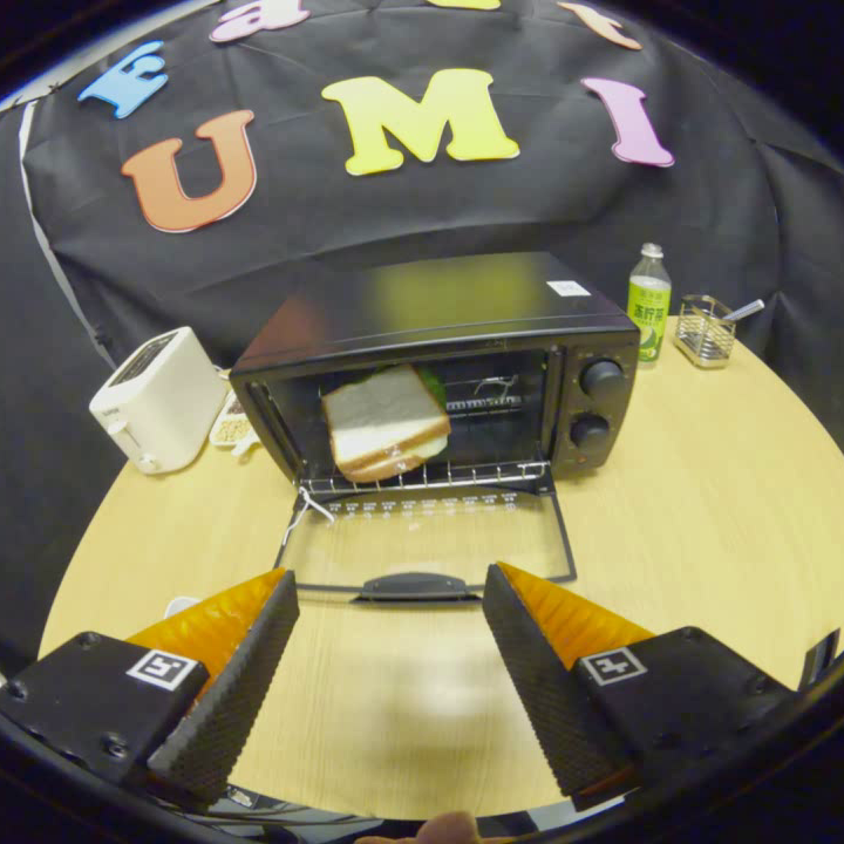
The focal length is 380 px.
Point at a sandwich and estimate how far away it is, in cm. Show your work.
Pixel: (383, 412)
Endpoints: (331, 438), (443, 407)
Apparent span = sqrt((443 - 331)**2 + (438 - 407)**2) = 116 px
Actual span ~ 10.4 cm
Distance from the camera = focal length * actual span / apparent span = 380 * 10.4 / 116 = 34.1 cm
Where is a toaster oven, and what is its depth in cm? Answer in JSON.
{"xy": [503, 332], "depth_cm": 25.6}
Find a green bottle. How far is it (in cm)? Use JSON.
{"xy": [648, 297], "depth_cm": 40.2}
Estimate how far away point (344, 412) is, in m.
0.362
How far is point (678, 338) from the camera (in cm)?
49.3
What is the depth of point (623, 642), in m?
0.077
